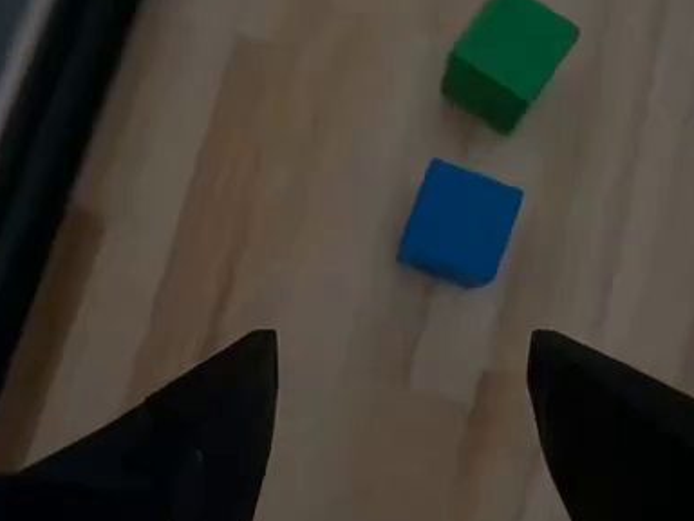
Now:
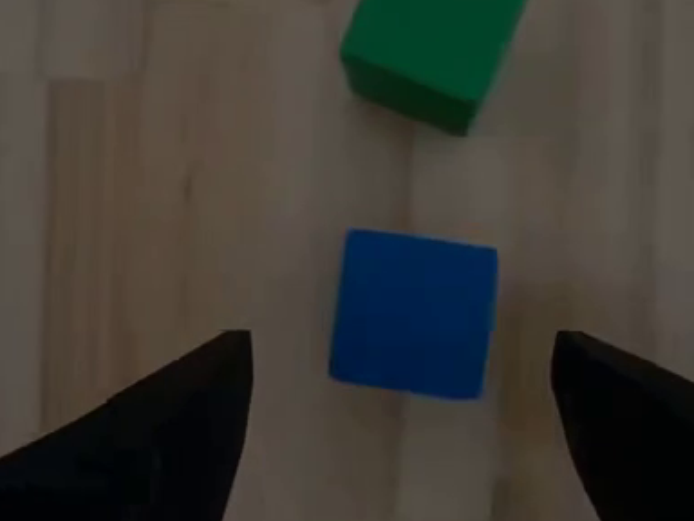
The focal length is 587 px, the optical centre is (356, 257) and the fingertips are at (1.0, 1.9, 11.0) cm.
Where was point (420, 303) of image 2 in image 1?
[469, 211]
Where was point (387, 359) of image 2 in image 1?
[440, 241]
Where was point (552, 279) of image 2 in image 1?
[551, 233]
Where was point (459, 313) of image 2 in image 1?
[493, 221]
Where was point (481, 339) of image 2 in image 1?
[504, 239]
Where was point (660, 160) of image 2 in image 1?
[636, 171]
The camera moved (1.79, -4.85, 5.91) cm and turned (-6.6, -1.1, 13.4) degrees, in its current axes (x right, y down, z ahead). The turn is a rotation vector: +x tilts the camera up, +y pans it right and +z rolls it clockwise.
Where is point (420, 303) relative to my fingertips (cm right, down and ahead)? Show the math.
Same point in image 1: (469, 211)
Lens distortion: small
Corrected for the turn = (469, 211) rotated by (6.6, 1.1, -13.4) degrees = (461, 115)
Parallax in y = 115 - 303 = -188 px
Pixels from centre = 115 - 257 = -142 px
Depth = (focal length × move down - pixels from centre × move ahead) / parallax = (587 × (-4.85) - (-142) × 5.91) / (-188) = (-2846.95 - (-839.22)) / (-188) = -2007.73 / (-188) = 10.7 cm
Right of the camera = (x - centre x) × depth / focal length = (420 - 356) × 10.7 / 587 = 1.2 cm
Down from the camera = (y - centre y) × depth / focal length = (303 - 257) × 10.7 / 587 = 0.8 cm
Offset = (right, down, depth) - fingertips = (1.2, 0.8, 10.7) - (1.0, 1.9, 11.0) = (0.2, -1.1, -0.3) cm
If I closed now, would that point be between the fingertips? maybe
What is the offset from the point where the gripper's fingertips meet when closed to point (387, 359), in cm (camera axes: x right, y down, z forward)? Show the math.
Same point in image 1: (440, 241)
Lens distortion: small
Corrected for the turn = (440, 241) rotated by (6.6, 1.1, -13.4) degrees = (438, 153)
Parallax in y = 153 - 359 = -206 px
Pixels from centre = 153 - 257 = -104 px
Depth = (focal length × move down - pixels from centre × move ahead) / parallax = (587 × (-4.85) - (-104) × 5.91) / (-206) = (-2846.95 - (-614.64)) / (-206) = -2232.31 / (-206) = 10.8 cm
Right of the camera = (x - centre x) × depth / focal length = (387 - 356) × 10.8 / 587 = 0.6 cm
Down from the camera = (y - centre y) × depth / focal length = (359 - 257) × 10.8 / 587 = 1.9 cm
Offset = (right, down, depth) - fingertips = (0.6, 1.9, 10.8) - (1.0, 1.9, 11.0) = (-0.4, 0.0, -0.2) cm
If I closed now, would that point be between the fingertips? yes
